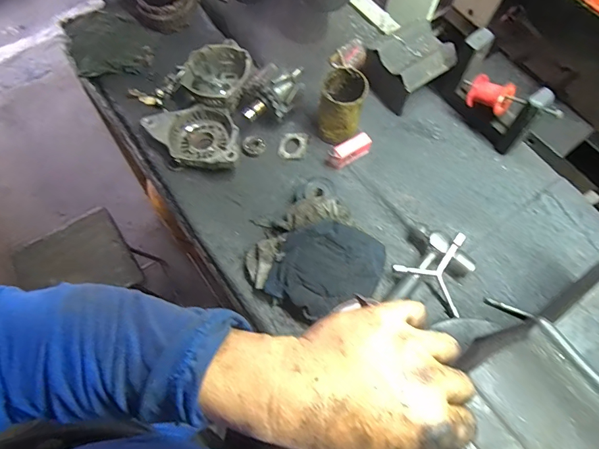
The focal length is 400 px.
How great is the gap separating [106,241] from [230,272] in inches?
20.16

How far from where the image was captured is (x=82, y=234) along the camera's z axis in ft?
3.287

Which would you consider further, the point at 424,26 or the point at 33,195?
the point at 33,195

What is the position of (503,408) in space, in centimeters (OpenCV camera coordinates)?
(16.2, 14.7, 31.7)

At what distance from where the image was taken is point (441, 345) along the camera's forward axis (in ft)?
0.857

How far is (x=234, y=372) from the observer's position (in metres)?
0.242

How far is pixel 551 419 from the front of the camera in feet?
1.072

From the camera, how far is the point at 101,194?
162.2 cm

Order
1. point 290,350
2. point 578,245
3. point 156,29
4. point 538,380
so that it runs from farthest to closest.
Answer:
point 156,29
point 578,245
point 538,380
point 290,350

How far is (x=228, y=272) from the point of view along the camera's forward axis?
631mm

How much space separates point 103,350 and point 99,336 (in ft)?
0.038

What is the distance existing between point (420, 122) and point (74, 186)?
146.8cm

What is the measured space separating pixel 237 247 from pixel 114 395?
405 millimetres

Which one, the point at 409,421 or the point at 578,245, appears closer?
the point at 409,421

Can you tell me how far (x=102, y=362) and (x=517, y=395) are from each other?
319mm

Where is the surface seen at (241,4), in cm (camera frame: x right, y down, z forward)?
(-12.2, -46.6, 84.5)

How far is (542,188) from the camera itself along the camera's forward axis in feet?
2.282

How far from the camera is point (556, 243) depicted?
670 millimetres

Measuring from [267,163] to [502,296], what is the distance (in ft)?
1.451

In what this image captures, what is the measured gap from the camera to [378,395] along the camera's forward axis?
0.224 metres

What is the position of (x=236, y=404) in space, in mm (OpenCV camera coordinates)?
(-37, 106, 234)

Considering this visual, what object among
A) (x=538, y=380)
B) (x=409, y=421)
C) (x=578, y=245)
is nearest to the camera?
(x=409, y=421)

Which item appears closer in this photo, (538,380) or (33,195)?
(538,380)
